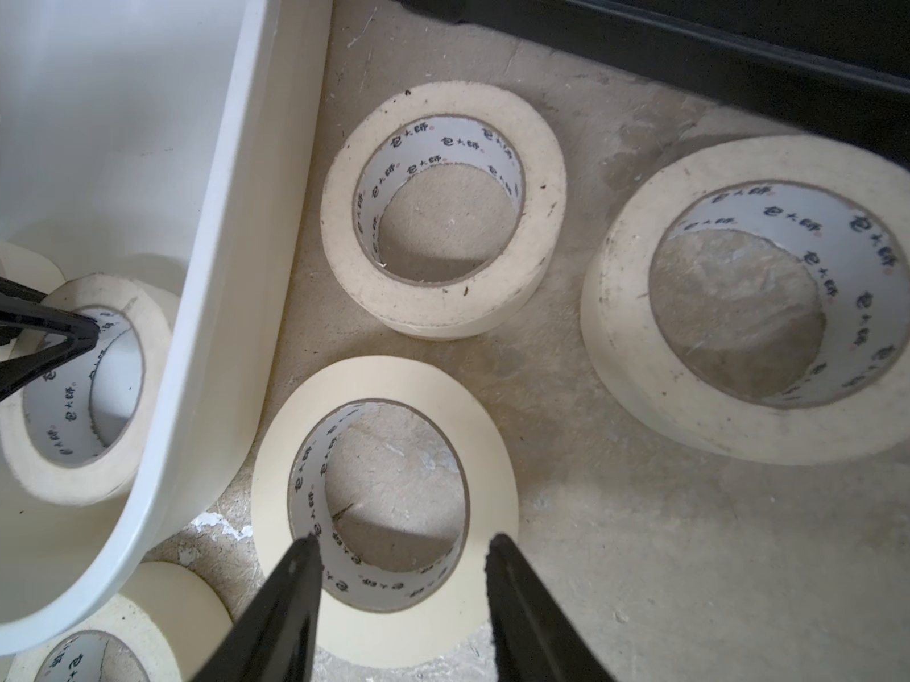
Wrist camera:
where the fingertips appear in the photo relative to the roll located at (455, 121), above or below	below
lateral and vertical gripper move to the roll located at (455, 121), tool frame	26mm to the right and 93mm up
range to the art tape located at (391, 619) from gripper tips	79mm
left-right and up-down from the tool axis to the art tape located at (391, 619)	3mm to the left and 74mm down
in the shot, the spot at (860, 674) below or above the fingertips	below
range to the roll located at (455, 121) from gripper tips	177mm
